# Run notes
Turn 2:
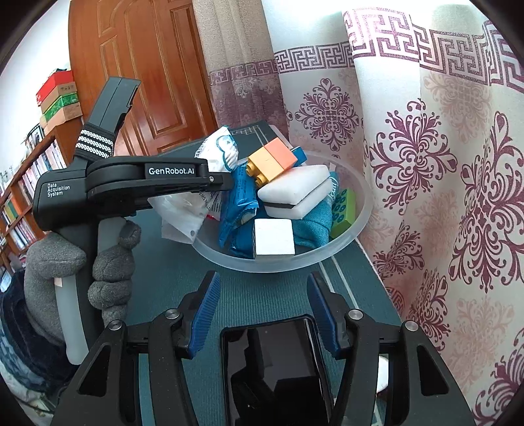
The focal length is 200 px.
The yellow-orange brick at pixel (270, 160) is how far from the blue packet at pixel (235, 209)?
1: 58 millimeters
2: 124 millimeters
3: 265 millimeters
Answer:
1
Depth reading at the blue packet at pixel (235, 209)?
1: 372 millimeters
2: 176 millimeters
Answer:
2
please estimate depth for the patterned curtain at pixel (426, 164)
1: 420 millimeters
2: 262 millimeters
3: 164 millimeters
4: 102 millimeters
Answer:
3
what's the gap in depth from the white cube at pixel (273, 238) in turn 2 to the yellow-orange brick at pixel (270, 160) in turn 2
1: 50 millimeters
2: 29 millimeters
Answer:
2
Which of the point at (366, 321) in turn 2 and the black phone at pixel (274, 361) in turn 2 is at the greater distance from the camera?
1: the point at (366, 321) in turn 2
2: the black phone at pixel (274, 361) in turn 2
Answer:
2
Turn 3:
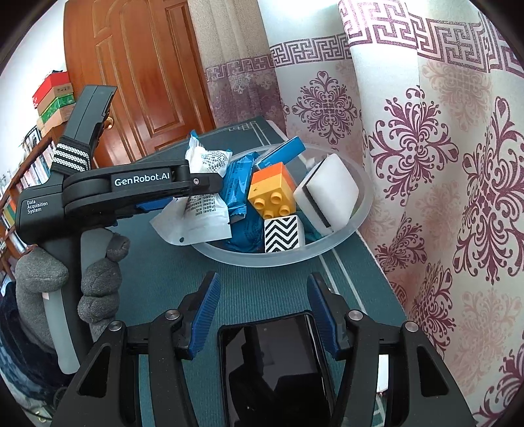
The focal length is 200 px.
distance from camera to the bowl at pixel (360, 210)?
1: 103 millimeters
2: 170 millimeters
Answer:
2
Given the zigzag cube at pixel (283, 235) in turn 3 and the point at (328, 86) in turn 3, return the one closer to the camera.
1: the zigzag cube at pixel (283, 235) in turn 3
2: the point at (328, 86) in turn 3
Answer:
1
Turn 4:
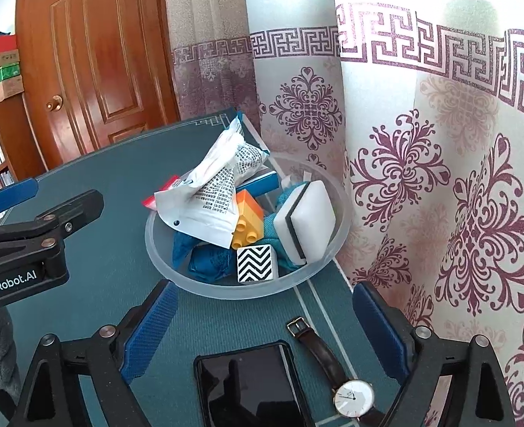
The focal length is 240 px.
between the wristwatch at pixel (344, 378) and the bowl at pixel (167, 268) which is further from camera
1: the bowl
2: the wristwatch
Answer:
1
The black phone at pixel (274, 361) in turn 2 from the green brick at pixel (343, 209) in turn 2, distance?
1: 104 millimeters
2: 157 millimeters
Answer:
2
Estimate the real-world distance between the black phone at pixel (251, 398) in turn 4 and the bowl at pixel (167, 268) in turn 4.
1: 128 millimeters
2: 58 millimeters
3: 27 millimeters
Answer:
1
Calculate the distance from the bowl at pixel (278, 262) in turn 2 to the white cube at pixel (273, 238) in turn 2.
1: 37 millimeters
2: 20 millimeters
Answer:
2
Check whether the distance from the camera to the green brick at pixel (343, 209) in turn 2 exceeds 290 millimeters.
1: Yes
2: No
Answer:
2
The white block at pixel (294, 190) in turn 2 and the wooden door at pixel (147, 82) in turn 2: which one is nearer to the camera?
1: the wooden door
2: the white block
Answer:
2
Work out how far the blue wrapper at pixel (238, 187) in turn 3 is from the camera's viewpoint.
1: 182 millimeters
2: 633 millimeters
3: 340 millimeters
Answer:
1
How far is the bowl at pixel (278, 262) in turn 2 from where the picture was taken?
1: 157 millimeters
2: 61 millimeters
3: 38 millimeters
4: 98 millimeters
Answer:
1
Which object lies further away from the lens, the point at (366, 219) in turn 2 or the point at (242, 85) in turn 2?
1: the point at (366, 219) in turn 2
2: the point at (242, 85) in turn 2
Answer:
2
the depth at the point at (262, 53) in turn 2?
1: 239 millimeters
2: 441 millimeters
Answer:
2
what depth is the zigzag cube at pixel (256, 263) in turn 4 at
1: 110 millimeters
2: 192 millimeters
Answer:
2
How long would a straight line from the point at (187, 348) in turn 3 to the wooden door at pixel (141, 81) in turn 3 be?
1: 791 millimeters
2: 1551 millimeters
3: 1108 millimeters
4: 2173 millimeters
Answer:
3
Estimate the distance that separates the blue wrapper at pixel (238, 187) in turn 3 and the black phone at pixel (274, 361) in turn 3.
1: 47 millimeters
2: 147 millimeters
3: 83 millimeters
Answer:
2
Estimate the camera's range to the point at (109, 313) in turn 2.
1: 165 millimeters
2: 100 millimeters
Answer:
2
